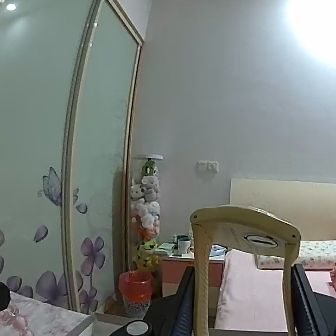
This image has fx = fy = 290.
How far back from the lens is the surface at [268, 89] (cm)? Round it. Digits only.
220
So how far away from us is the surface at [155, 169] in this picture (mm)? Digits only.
2240
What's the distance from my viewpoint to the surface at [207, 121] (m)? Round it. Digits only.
2.30
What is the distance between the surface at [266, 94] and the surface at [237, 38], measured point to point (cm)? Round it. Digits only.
60
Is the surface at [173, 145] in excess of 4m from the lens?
Nope
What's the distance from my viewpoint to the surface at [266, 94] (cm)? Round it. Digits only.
220
